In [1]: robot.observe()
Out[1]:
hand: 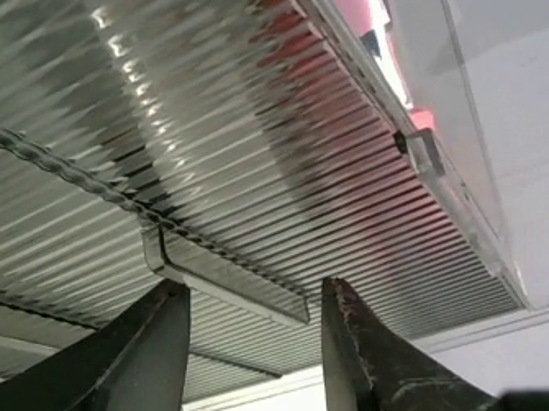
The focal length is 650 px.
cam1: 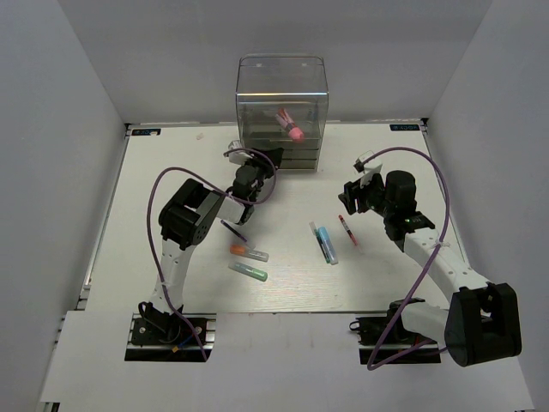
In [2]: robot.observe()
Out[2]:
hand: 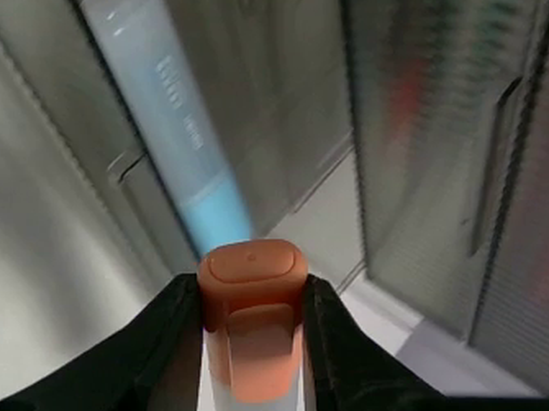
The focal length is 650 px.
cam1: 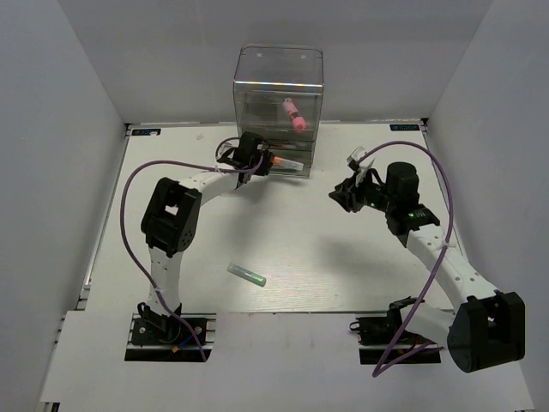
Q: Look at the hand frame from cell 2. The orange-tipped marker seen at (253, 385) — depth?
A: Its depth is about 0.161 metres.
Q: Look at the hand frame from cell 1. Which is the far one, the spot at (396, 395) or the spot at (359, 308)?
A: The spot at (359, 308) is deeper.
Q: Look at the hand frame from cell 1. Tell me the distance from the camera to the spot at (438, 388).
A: 0.082 metres from the camera.
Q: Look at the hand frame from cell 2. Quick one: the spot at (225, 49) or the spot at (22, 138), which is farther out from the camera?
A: I think the spot at (225, 49).
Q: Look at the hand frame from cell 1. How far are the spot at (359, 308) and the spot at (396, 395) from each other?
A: It comes to 0.041 metres.
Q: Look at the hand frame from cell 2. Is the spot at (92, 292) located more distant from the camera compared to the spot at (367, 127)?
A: Yes.
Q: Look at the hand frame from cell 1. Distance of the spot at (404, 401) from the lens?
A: Somewhere near 0.076 metres.
